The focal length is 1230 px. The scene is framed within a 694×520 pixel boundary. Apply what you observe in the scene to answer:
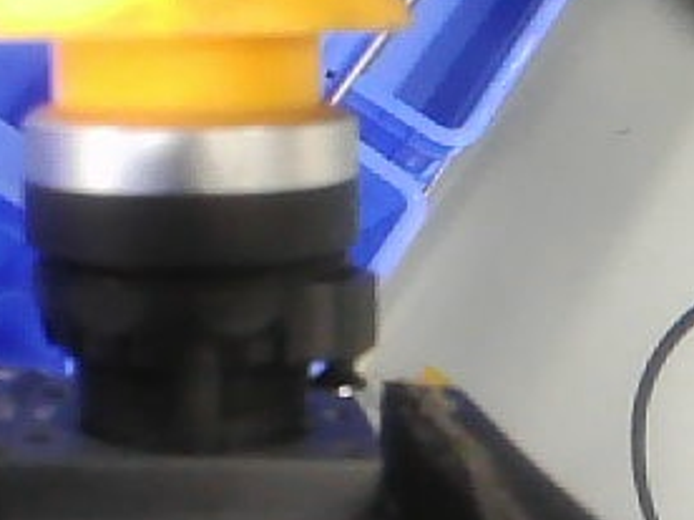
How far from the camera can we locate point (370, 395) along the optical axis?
559 mm

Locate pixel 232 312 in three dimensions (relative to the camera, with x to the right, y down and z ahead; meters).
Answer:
(-0.009, 0.004, 0.099)

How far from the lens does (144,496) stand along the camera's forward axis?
101 millimetres

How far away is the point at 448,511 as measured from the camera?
10.0cm

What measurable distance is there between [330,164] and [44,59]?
1.259 feet

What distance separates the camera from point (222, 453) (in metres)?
0.103

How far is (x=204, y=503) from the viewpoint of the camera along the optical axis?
10.2 centimetres

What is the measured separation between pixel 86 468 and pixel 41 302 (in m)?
0.015

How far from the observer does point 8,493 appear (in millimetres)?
100

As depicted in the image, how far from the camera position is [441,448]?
4.12 inches

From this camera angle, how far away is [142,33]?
9.4cm

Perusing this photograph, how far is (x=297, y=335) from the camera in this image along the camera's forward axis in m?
0.103

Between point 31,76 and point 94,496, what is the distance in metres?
0.380

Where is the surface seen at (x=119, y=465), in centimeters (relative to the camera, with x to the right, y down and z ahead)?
(-1.9, 1.7, 10.0)

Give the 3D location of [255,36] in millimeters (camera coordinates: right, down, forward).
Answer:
(-7, -18, 99)
